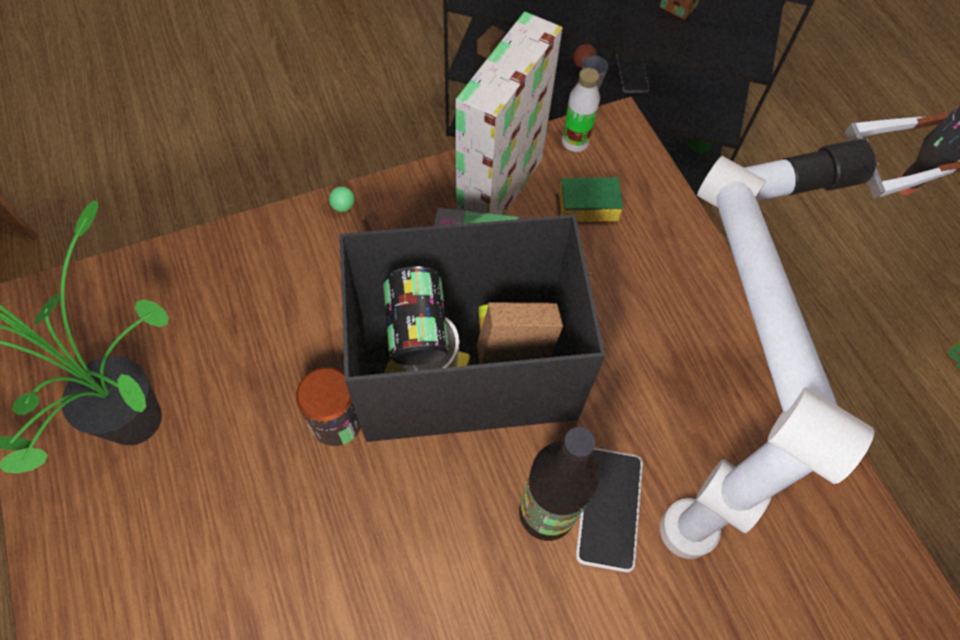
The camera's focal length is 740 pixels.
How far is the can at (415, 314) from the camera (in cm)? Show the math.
Real span ≈ 7.1 cm
Edges: (386, 318), (444, 312)
Span in pixels = sqrt((444 - 386)^2 + (318 - 312)^2) = 58 px
Depth = focal length * real span / span in pixels = 740 * 7.1 / 58 = 90.6 cm
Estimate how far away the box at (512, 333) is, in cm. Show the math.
Real span ≈ 10.2 cm
Edges: (480, 333), (559, 333)
Span in pixels = 559 - 480 = 79 px
Depth = focal length * real span / span in pixels = 740 * 10.2 / 79 = 95.5 cm
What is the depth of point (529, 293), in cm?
111.3
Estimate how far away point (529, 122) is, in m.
1.093
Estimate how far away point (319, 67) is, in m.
2.481
